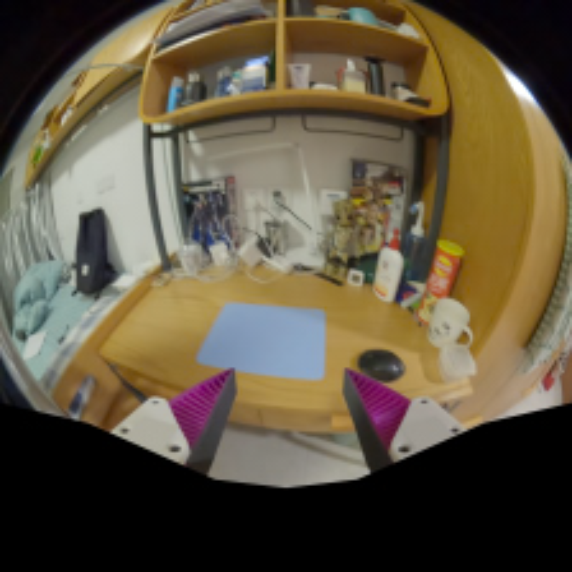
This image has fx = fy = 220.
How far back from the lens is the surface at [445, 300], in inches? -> Looks like 17.3 in.
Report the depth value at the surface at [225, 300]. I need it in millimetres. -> Around 617 mm.
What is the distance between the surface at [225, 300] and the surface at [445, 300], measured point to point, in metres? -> Looks like 0.584 m.
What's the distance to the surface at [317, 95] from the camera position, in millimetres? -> I'd estimate 372 mm.
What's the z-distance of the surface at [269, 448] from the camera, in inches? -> Somewhere near 34.8 in.
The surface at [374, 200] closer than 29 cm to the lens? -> No
